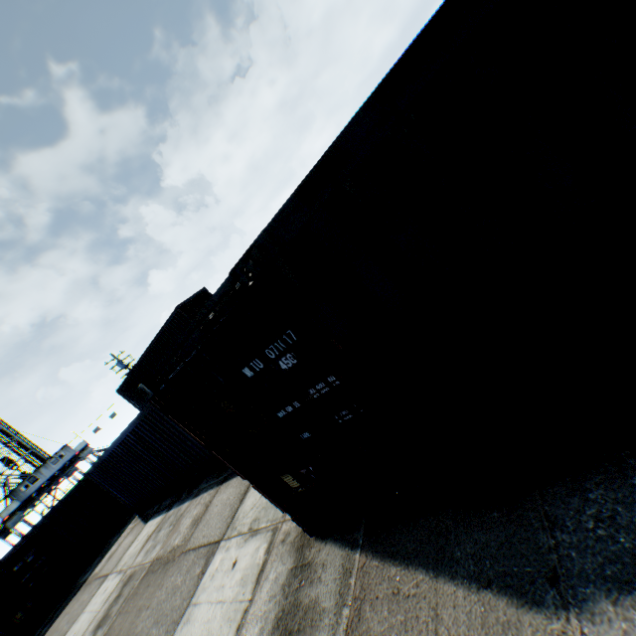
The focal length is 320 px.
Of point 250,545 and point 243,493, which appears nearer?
point 250,545

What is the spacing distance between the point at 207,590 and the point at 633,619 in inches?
229

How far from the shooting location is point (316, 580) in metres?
3.68

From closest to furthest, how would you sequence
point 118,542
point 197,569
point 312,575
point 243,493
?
point 312,575
point 197,569
point 243,493
point 118,542

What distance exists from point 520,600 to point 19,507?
52.4 meters

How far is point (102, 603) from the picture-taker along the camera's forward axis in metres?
8.95

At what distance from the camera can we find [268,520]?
5477 mm

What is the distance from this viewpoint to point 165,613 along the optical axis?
5.80 metres

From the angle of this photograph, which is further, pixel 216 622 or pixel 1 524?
pixel 1 524

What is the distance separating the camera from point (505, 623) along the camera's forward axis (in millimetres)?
2148

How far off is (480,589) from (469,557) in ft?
0.77

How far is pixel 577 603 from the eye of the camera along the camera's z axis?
1.96 metres

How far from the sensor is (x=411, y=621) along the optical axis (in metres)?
2.60

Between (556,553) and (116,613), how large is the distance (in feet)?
32.9

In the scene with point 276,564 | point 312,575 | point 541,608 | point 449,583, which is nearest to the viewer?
point 541,608

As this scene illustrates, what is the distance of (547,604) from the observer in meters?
2.06

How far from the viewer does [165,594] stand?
20.9 feet

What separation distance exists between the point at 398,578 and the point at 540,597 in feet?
4.06

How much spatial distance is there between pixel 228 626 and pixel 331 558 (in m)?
1.93

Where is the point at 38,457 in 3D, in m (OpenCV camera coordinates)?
(-37.77, 18.85, 42.94)

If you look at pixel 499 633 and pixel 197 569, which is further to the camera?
pixel 197 569

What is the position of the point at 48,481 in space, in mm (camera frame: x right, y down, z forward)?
(-32824, 19888, 38688)

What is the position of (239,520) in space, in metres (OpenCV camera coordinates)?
(-1.55, 4.01, 6.31)
